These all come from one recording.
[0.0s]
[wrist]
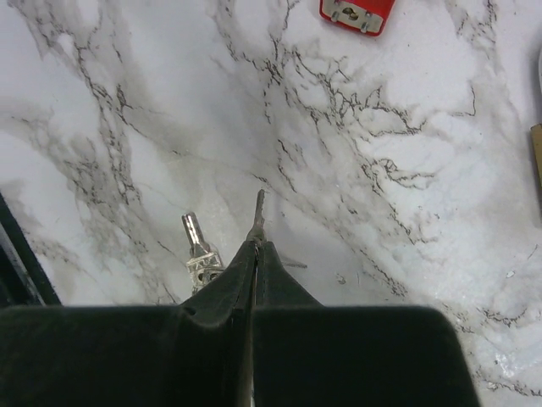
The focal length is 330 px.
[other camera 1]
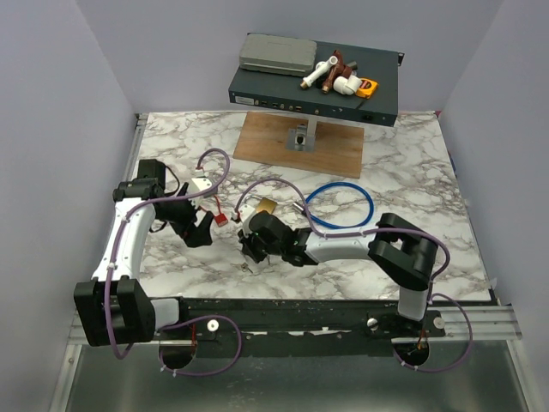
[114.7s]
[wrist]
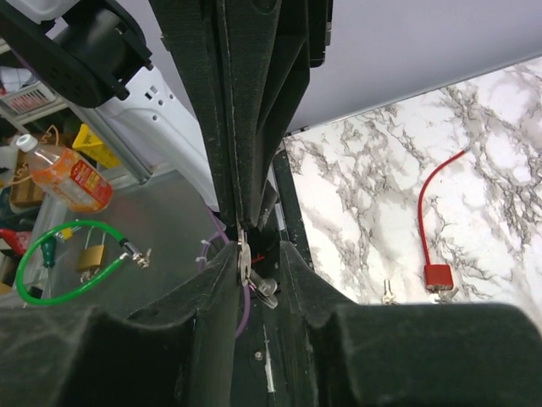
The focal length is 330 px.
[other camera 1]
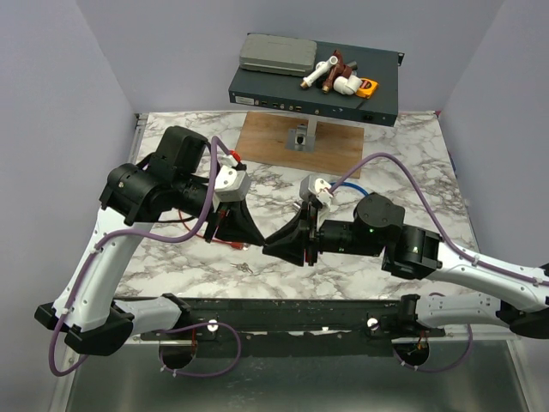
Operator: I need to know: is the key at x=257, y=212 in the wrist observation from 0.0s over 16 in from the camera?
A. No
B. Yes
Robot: A.
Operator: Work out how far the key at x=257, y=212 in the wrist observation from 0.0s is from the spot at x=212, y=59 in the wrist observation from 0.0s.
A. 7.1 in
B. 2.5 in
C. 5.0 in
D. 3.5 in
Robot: D.
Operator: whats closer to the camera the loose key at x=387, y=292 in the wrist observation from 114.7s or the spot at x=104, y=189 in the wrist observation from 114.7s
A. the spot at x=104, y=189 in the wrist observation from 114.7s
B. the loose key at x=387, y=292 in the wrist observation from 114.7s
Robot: B.
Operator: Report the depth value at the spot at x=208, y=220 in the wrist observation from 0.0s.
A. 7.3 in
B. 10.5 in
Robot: A.
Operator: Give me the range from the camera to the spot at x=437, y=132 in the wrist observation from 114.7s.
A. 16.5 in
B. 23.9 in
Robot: B.
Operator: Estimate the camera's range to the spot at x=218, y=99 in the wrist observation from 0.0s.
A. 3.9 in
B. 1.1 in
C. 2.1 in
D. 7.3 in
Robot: D.
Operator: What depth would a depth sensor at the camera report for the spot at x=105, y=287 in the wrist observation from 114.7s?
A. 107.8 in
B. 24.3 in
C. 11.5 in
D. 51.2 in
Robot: B.
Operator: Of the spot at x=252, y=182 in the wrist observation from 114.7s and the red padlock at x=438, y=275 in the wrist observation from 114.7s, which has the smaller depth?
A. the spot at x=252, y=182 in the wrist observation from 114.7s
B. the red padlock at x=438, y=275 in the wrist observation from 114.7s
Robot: A.
